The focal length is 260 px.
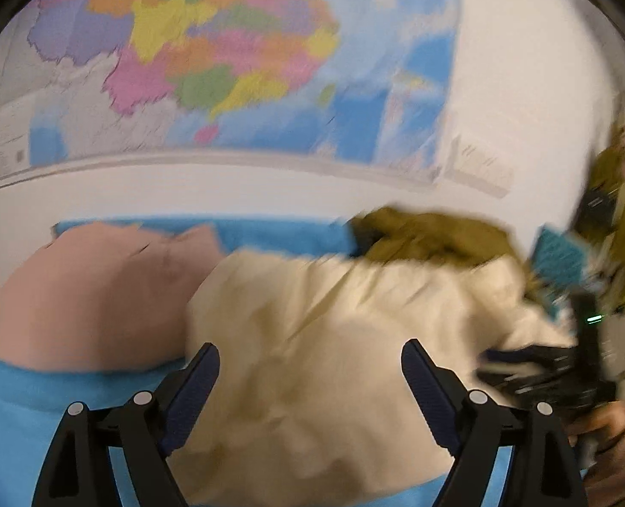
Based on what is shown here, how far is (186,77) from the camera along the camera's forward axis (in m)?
0.294

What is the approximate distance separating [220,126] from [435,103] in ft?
1.344

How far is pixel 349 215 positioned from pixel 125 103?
1.472 feet

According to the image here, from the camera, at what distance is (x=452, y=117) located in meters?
0.448

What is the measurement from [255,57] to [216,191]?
9.23 inches

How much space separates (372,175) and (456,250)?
20.6 cm

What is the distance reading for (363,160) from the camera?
0.457 meters

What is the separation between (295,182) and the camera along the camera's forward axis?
1.460 ft

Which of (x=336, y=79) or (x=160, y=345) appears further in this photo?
(x=336, y=79)

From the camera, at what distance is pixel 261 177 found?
1.390 feet

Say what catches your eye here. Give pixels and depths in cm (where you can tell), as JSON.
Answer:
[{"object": "pink garment", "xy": [94, 296]}, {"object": "coloured map", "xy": [206, 66], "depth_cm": 29.8}, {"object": "blue cover", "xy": [18, 428]}]

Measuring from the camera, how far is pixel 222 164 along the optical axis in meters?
0.392

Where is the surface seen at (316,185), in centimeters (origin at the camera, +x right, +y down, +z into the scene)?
(0.8, -12.2, 45.8)

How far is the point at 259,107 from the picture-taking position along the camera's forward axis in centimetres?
36.3

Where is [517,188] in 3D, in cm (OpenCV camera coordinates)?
(61.7, -20.9, 59.3)

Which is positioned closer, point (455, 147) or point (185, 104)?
point (185, 104)

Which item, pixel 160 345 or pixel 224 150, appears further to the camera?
pixel 224 150

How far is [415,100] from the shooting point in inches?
16.35
